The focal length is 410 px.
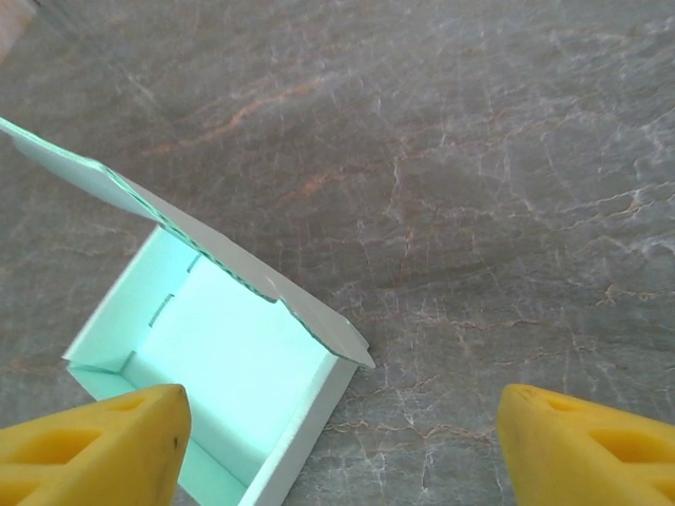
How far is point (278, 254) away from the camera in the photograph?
28.1 centimetres

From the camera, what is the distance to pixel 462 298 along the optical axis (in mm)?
228

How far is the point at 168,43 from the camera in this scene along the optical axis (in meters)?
0.45

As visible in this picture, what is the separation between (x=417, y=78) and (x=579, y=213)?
0.15 metres

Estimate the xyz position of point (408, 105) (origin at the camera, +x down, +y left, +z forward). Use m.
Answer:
(-0.104, -0.049, 0.299)

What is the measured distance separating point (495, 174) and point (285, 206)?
14.3cm

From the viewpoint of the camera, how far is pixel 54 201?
1.285 ft

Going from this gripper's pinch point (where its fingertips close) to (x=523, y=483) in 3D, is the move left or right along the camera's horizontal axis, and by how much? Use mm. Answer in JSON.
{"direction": "right", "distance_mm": 36}

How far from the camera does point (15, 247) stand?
15.00 inches

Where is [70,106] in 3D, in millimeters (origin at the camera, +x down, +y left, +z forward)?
(-160, 304, 457)

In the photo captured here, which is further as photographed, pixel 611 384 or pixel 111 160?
pixel 111 160

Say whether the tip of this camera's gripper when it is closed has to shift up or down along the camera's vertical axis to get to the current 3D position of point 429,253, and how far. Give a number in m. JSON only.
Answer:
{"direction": "up", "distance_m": 0.033}

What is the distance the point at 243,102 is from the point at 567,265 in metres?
0.29

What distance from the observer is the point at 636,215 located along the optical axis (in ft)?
0.71

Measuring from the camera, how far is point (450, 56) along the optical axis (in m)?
0.30

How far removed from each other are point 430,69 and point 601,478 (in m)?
0.30

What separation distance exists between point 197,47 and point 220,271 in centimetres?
26.9

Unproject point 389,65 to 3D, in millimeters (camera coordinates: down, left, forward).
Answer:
(-144, -38, 322)

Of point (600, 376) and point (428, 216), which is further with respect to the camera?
point (428, 216)

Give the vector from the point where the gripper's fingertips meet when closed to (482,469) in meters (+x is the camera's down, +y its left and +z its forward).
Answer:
(0.068, -0.066, 0.098)

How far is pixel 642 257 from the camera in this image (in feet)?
0.68

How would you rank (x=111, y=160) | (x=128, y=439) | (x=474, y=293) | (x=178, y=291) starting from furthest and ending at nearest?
1. (x=111, y=160)
2. (x=178, y=291)
3. (x=474, y=293)
4. (x=128, y=439)

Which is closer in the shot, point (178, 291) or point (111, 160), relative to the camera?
point (178, 291)

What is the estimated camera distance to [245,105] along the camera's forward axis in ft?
1.18

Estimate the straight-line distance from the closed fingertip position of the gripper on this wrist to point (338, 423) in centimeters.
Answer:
14.1

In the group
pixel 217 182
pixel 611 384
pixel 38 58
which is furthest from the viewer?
pixel 38 58

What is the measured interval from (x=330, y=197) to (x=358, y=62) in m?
0.13
